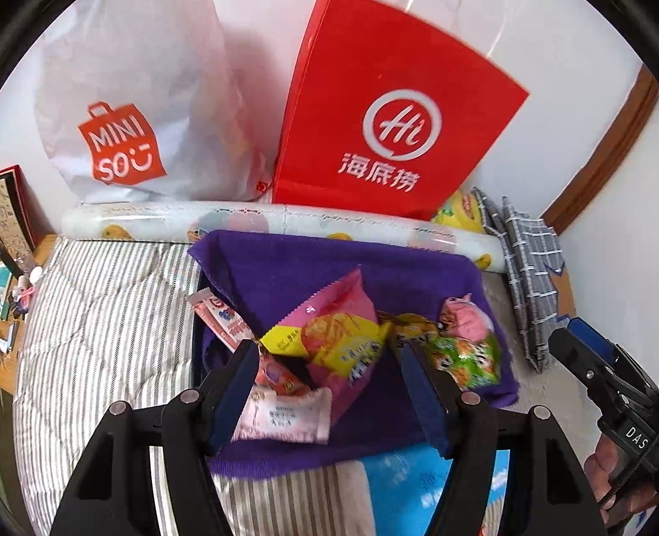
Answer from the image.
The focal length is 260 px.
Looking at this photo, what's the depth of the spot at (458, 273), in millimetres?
330
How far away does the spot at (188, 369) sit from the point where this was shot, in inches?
7.5
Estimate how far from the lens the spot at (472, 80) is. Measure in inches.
7.2
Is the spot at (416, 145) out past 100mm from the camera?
yes
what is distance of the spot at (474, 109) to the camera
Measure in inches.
8.3
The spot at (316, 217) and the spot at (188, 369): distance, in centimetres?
19.2
